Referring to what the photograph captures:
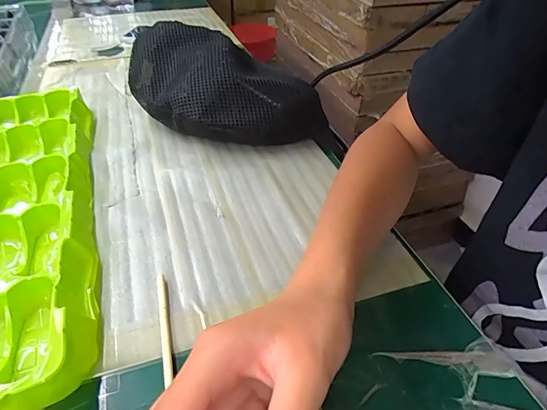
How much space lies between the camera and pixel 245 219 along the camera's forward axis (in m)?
0.33

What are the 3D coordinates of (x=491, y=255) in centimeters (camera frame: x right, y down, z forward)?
(16.2, 3.7, 28.9)

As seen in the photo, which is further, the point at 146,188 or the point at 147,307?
the point at 146,188

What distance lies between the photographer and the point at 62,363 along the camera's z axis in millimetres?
206

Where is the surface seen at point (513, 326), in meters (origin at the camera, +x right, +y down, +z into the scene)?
(0.184, 0.093, 0.299)

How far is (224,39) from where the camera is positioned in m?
0.43

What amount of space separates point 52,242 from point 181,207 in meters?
0.10

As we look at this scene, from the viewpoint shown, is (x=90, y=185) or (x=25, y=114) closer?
(x=90, y=185)

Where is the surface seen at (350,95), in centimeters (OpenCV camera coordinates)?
(18.7, -26.8, 94.9)

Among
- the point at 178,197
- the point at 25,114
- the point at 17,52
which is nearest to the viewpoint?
the point at 178,197

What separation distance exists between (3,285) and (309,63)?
1.05m

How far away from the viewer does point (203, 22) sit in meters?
0.81

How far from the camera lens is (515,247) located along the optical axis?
26.7 cm

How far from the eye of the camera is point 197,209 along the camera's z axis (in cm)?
34.4

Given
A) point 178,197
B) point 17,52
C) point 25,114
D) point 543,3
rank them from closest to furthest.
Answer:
point 543,3
point 178,197
point 25,114
point 17,52

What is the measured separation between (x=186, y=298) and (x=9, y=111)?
0.36m

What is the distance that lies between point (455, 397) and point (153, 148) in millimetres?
342

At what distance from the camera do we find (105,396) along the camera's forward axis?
22.3cm

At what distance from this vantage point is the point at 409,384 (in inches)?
8.97

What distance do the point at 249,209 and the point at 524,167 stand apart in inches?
8.13

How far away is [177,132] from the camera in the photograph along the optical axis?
0.43 metres

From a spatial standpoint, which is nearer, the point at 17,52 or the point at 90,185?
the point at 90,185

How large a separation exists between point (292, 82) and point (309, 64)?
2.638 feet
